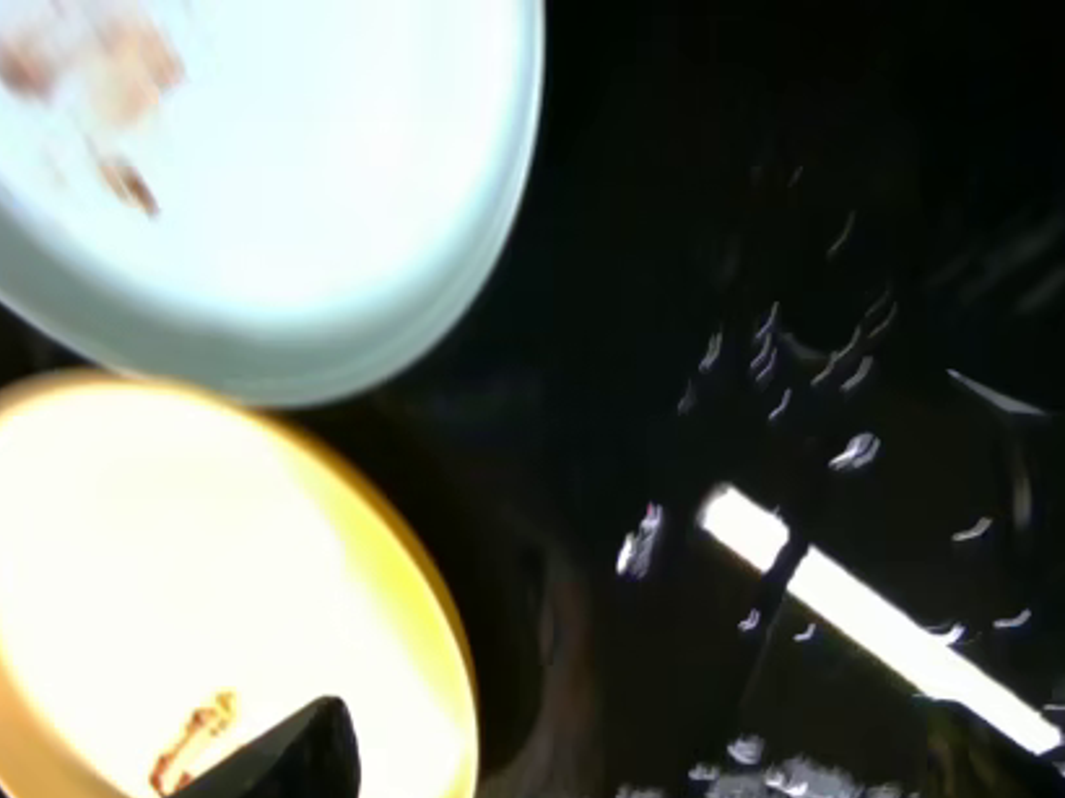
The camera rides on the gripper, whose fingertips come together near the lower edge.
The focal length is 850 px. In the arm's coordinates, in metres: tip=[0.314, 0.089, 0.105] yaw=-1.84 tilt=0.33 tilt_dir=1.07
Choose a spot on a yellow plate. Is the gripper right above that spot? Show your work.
Yellow plate: at (164, 562)
Spot straight below the gripper: (780, 463)
Error right in the image ≈ -0.185 m
Error up in the image ≈ -0.052 m
Image right, in the arm's axes = (cos(yaw), sin(yaw)) = (cos(-1.84), sin(-1.84)) = (-0.266, -0.964)
Image up, in the arm's axes = (-sin(yaw), cos(yaw)) = (0.964, -0.266)
Move = error right · image right + error up · image up = -0.185 · (-0.266, -0.964) + (-0.052) · (0.964, -0.266) = (-0.001, 0.192) m
Target = tip + move = (0.314, 0.089) + (-0.001, 0.192) = (0.313, 0.281) m
Length of the move = √((-0.001)² + 0.192²) = 0.192 m
Lined up (within 0.02 m)? 0.192 ≥ 0.02, so no
